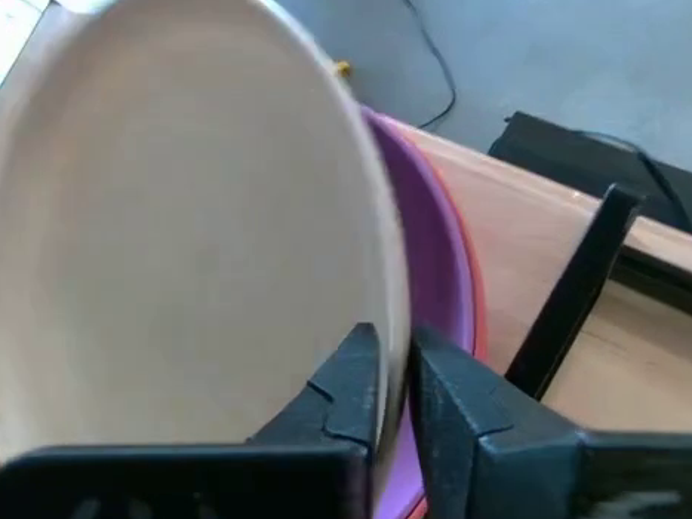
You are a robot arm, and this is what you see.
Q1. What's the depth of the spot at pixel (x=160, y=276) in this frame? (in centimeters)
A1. 17.2

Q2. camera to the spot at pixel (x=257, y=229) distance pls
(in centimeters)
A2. 14.9

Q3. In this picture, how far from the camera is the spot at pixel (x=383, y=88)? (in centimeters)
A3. 142.7

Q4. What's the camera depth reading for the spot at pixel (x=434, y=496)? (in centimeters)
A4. 7.9

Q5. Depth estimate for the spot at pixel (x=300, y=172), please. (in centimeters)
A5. 13.7

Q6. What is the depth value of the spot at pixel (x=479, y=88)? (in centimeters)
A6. 131.3

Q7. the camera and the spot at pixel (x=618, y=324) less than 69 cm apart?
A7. yes

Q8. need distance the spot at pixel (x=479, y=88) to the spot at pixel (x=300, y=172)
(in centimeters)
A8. 131.2

